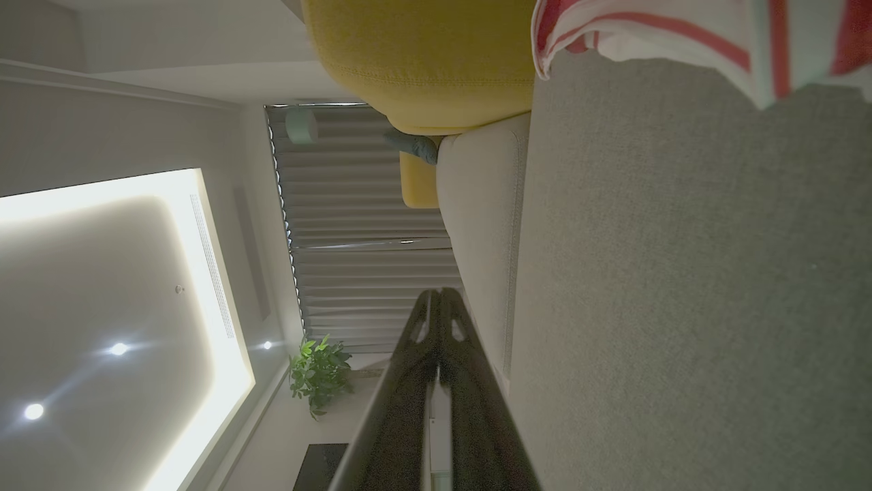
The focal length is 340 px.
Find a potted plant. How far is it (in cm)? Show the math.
Position in the image: (317, 372)
Edge pixels: (300, 347), (338, 396)
Apparent span = sqrt((338 - 300)^2 + (396 - 347)^2) = 62 px
Real span ≈ 69.3 cm
Distance from the camera = focal length * real span / apparent span = 340 * 69.3 / 62 = 380.0 cm
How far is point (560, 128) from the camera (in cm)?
27.3
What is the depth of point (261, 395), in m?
3.779
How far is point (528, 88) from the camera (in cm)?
50.4
